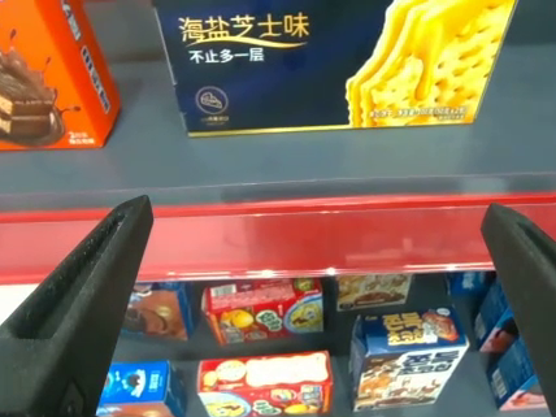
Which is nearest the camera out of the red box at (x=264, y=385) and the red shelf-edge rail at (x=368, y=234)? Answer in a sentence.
Comparing the red box at (x=264, y=385) with the red shelf-edge rail at (x=368, y=234), the nearer to the camera is the red shelf-edge rail.
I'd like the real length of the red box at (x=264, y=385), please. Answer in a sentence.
Taking its longest dimension, the red box at (x=264, y=385) measures about 16.3cm.
